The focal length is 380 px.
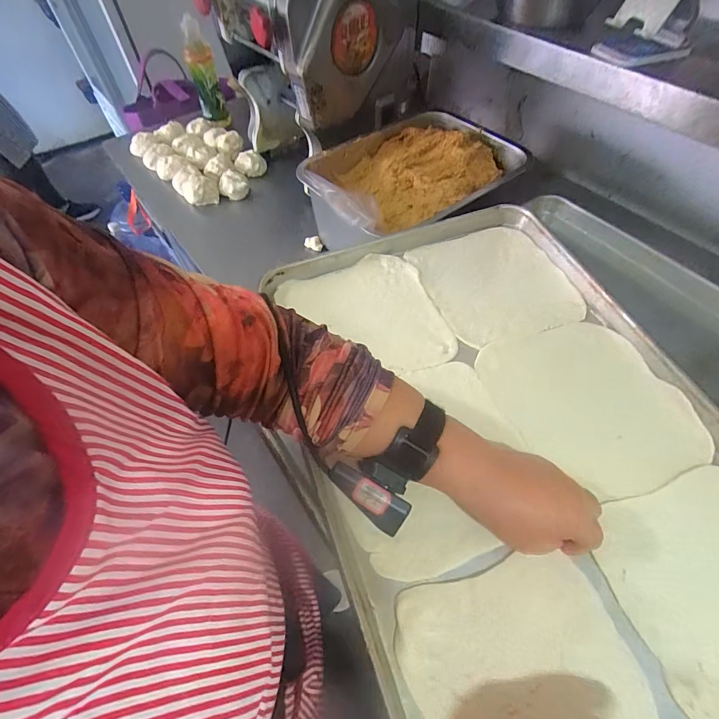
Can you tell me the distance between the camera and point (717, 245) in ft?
2.531

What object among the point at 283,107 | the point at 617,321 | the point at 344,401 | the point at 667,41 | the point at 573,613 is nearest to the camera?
the point at 344,401

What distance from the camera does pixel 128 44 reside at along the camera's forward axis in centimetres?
123.4

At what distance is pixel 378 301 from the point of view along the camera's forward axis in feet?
1.652

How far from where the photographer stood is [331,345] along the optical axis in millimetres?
297

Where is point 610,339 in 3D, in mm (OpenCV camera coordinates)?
(305, -24, 464)

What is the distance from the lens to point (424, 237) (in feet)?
1.779

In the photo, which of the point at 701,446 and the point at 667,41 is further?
the point at 667,41

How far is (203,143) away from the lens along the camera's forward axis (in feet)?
3.028

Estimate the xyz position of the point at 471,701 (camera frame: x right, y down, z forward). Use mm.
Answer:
(84, 257, 287)

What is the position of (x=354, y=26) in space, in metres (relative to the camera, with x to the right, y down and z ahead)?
(-0.008, -0.551, 0.630)

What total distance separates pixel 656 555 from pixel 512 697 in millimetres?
178

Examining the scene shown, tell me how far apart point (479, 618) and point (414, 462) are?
15.0 cm

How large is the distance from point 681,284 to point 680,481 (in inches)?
13.32

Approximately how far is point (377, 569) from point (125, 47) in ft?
5.607

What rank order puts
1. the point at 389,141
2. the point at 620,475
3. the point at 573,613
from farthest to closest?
1. the point at 389,141
2. the point at 620,475
3. the point at 573,613

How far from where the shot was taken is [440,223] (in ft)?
1.806

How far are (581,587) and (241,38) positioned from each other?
96.1cm

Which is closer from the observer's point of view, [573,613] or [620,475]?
[573,613]

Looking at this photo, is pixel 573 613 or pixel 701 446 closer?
pixel 573 613

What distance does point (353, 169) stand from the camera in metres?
0.705

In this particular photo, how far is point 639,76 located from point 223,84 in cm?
100.0

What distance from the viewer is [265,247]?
3.059 ft
